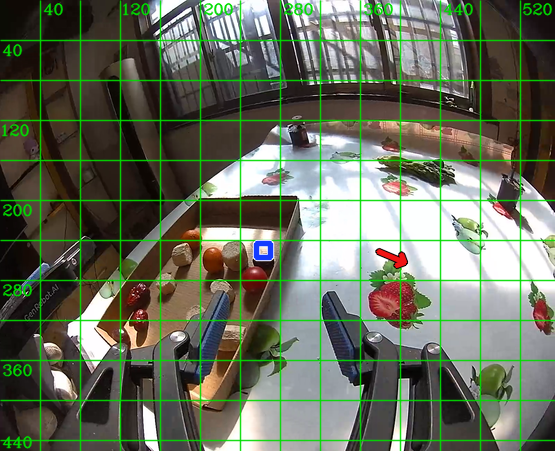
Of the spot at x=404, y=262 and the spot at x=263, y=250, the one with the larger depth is the spot at x=263, y=250.
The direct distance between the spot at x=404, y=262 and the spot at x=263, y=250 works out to 7.4 inches.
